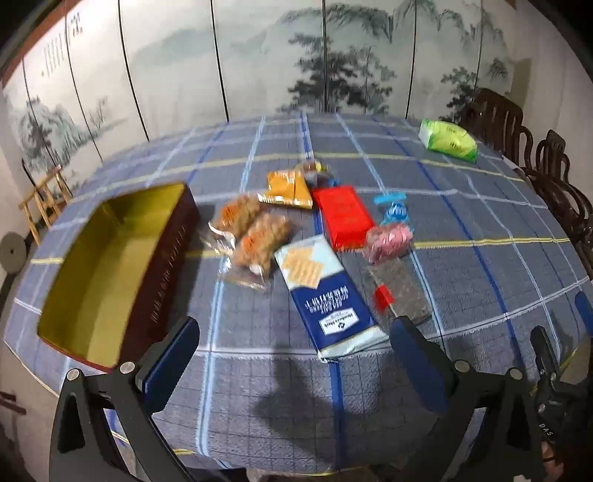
[request] camera to the surface at (x=273, y=207) distance pls
Use m. Round it.
[reply] 0.30m.
[request] Is it the case that the surface at (x=384, y=208) lies farther from the camera than the surface at (x=227, y=433)? Write 1 for yes and 0 for no.
[reply] 1
[request] Is the surface at (x=395, y=185) nearer the camera than the surface at (x=373, y=432) is? Write 1 for yes and 0 for no.
[reply] 0
[request] does the surface at (x=100, y=225) sit closer to the lens than the surface at (x=120, y=133) does
Write 1 for yes and 0 for no.
[reply] 1
